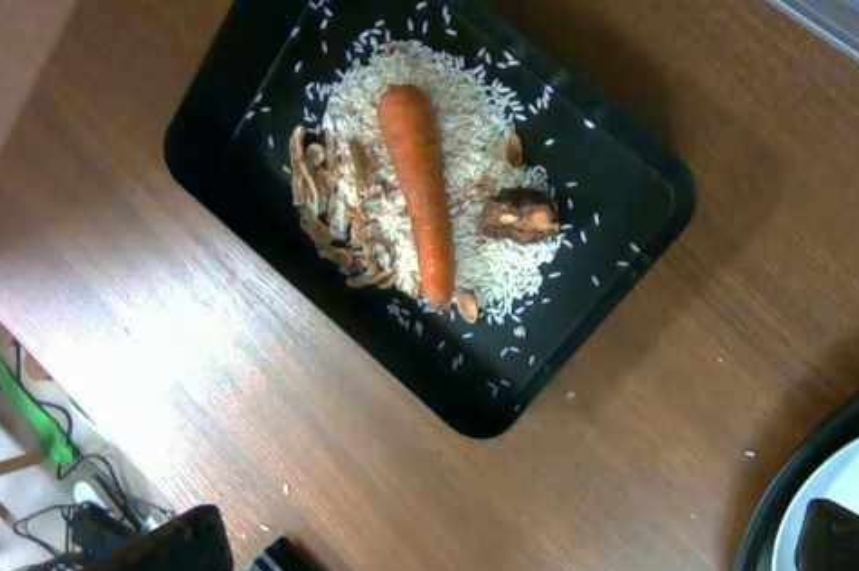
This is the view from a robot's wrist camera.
Cam view up-or-down from the gripper axis for the carrot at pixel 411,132 = up
lateral gap from the jaws to the carrot = left 0.059 meters
delta to the shallow black tray at pixel 635,183 (gripper frame) = right 0.064 meters, up 0.001 meters, forward 0.255 meters
